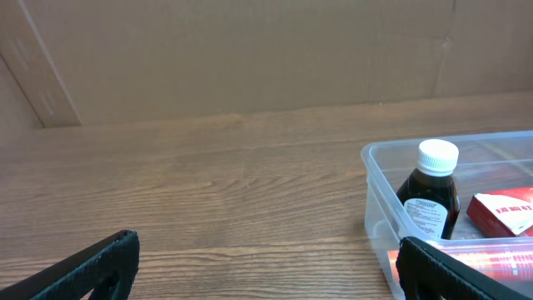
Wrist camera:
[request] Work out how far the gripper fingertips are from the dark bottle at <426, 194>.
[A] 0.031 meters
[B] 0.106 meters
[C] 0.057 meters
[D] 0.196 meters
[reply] [D]
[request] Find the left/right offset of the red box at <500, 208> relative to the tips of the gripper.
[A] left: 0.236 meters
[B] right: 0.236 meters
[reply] [B]
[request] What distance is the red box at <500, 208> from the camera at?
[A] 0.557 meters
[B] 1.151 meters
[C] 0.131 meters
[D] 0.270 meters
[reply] [D]
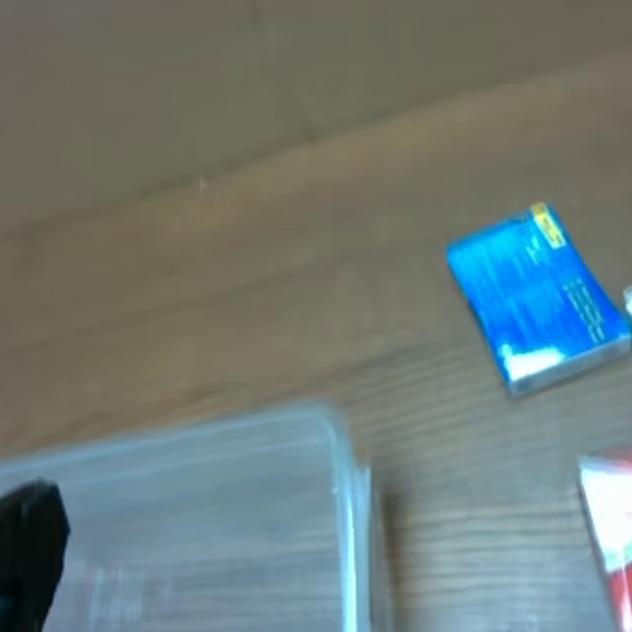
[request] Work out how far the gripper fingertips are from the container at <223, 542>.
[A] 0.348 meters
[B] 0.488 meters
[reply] [A]
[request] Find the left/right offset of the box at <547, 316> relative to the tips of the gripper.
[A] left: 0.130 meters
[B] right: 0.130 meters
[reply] [B]
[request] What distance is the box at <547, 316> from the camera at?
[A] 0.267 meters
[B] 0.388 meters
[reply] [B]
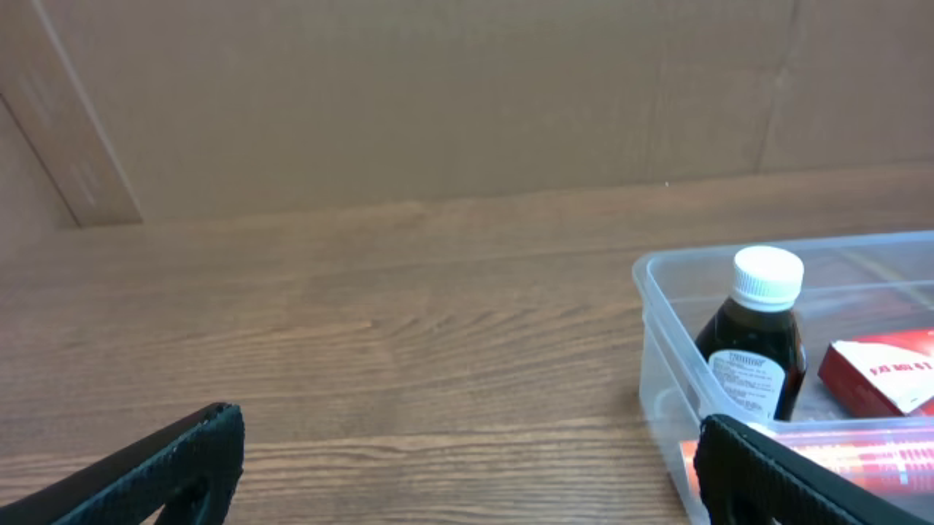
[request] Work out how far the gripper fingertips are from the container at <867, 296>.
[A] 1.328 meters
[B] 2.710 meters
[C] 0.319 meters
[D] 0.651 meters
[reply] [C]
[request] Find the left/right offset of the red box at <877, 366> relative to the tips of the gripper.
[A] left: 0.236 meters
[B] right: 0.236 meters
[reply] [B]
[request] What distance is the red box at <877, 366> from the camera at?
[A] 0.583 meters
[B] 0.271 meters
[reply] [B]
